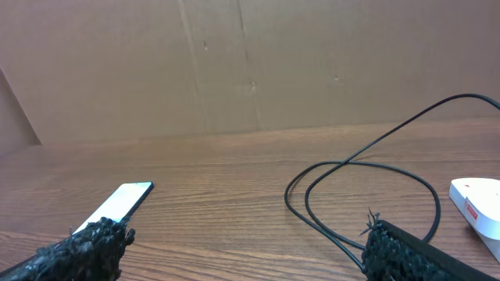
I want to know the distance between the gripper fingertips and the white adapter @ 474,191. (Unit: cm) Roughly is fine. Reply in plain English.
From the fingertips, the distance to the white adapter @ 474,191 comes to 33 cm.
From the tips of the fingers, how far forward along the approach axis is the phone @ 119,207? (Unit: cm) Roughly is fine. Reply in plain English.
The approach-axis offset between the TCP and the phone @ 119,207 is 28 cm.
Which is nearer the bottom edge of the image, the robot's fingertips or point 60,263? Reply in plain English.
Point 60,263 is closer to the bottom edge than the robot's fingertips.
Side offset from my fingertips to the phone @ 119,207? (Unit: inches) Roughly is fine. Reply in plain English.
To be in line with the phone @ 119,207, the fingertips should slide 9 in to the left.
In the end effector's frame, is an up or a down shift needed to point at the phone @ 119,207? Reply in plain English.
In the gripper's own frame, the vertical direction toward the phone @ 119,207 is down.
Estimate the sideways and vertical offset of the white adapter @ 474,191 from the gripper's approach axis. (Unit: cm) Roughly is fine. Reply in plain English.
The sideways and vertical offset from the gripper's axis to the white adapter @ 474,191 is 27 cm to the right and 11 cm down.
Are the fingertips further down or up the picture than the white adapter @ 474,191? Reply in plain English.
The fingertips are further down in the picture.
